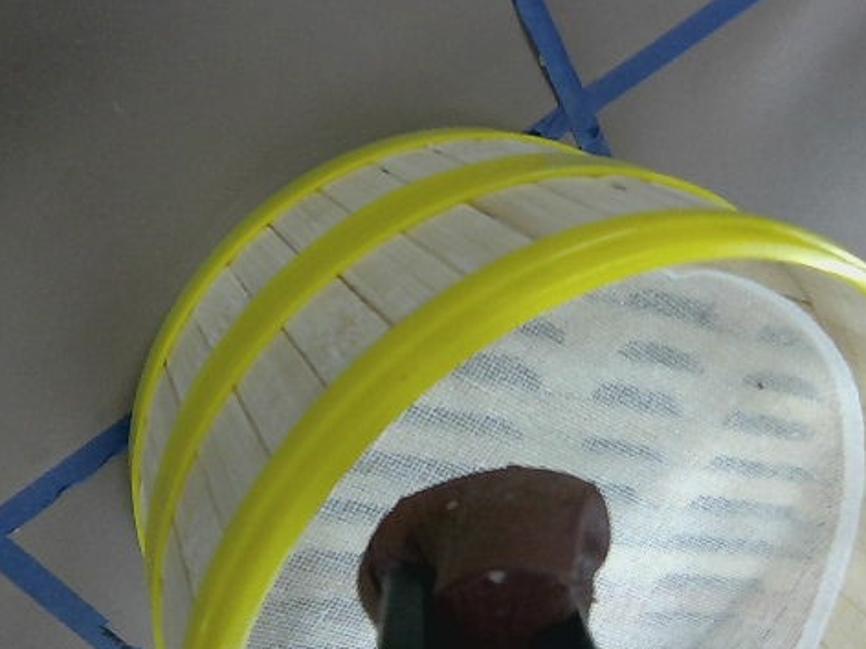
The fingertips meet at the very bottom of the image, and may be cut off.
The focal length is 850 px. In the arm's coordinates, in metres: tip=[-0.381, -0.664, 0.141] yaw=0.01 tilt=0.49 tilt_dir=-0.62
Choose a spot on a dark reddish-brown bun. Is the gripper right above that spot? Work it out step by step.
Dark reddish-brown bun: at (494, 543)
Where the gripper would land: (371, 479)
Gap right in the image ≈ 0.000 m
Gap up in the image ≈ 0.024 m (measured in the arm's xy plane; from this camera angle, the point appears below the landing spot)
Image right, in the arm's axes = (cos(yaw), sin(yaw)) = (cos(0.01), sin(0.01)) = (1.000, 0.010)
Image up, in the arm's axes = (-sin(yaw), cos(yaw)) = (-0.010, 1.000)
Move = gap right × image right + gap up × image up = 0.000 × (1.000, 0.010) + 0.024 × (-0.010, 1.000) = (0.000, 0.024) m
New position = tip + move = (-0.381, -0.664) + (0.000, 0.024) = (-0.381, -0.640) m
Distance to move = √(0.000² + 0.024²) = 0.024 m
Lined up (within 0.02 m)? 0.024 ≥ 0.02, so no
